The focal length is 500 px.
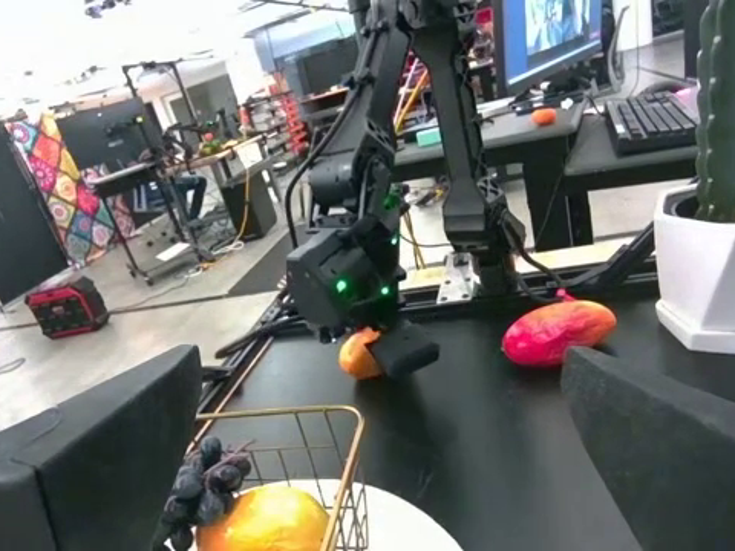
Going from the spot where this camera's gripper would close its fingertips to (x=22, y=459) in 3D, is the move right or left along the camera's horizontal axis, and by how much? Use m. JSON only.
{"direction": "left", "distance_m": 0.045}

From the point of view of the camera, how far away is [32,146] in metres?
4.54

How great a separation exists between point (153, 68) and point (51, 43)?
104.3cm

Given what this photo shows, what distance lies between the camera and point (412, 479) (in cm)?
45.3

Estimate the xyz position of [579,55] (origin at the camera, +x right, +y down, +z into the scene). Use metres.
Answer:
(0.478, -0.497, 1.148)

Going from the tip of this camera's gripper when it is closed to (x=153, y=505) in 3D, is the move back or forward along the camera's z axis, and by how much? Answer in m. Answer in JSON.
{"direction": "back", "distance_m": 0.026}

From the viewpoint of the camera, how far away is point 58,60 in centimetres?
482.9

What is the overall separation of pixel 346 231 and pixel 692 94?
1067 mm

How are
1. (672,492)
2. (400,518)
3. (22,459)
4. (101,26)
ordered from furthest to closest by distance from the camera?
(101,26)
(400,518)
(672,492)
(22,459)

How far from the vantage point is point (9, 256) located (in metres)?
4.39

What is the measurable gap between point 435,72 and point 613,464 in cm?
54.3

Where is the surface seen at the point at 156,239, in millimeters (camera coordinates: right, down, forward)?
(-2060, -351, 4731)

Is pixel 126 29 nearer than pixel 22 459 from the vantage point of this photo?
No

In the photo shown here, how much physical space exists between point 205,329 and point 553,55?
249.3 cm

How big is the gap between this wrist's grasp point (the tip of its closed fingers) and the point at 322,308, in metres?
0.35

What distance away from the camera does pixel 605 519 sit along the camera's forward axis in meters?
0.37

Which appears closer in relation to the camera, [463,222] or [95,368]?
[463,222]

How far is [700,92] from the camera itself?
0.45 metres

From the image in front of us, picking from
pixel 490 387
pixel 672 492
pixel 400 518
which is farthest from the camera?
pixel 490 387

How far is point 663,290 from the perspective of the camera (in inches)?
21.38

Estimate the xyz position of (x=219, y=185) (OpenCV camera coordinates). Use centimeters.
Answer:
(-133.0, -80.2, 438.7)

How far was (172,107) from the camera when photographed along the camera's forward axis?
502.8 centimetres

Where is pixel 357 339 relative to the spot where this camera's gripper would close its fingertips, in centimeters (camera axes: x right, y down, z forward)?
(-1.7, 5.7, 49.4)

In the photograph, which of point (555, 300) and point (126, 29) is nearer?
point (555, 300)

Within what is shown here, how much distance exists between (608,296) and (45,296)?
3752mm

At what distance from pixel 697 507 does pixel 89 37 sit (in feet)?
20.06

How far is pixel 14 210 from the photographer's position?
4438 millimetres
